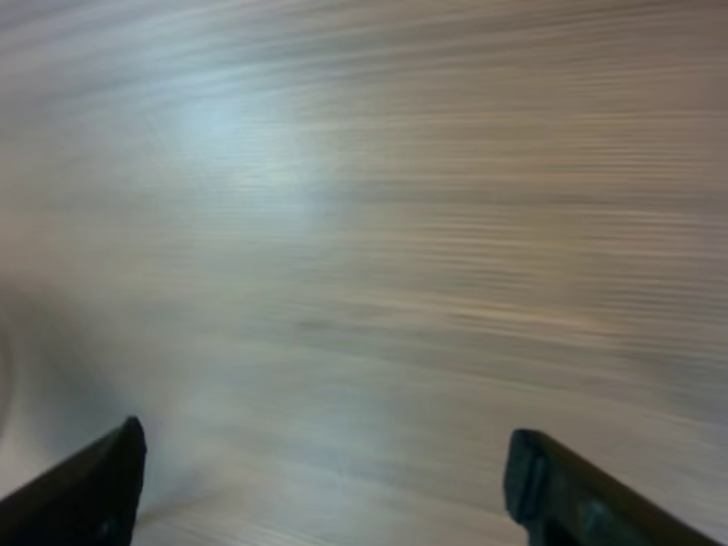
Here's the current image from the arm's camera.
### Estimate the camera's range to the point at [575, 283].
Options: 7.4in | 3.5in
7.4in

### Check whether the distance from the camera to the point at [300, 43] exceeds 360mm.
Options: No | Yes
No

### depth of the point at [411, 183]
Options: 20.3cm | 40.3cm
20.3cm

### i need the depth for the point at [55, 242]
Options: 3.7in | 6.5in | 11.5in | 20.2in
11.5in

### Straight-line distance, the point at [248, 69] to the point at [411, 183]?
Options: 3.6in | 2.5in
3.6in

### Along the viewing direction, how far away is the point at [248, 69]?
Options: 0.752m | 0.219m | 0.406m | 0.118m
0.219m

